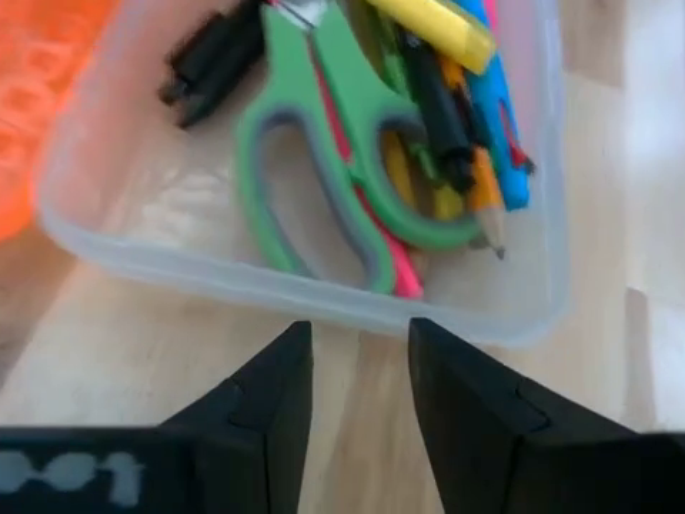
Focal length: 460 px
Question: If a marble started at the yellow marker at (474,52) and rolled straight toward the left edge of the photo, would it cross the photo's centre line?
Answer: yes

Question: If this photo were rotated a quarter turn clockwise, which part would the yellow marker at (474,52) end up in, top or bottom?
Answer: bottom

